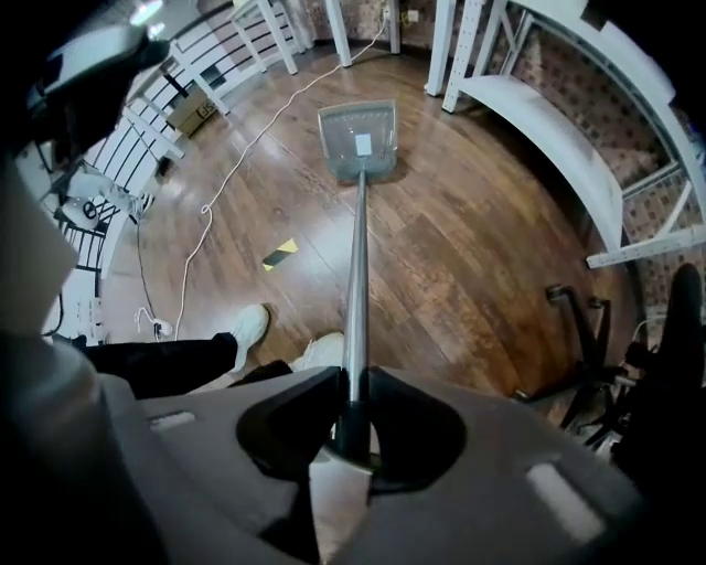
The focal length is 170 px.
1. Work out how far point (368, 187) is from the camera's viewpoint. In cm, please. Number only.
50.2
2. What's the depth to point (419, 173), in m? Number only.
0.486
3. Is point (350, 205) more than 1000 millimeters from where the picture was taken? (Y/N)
N
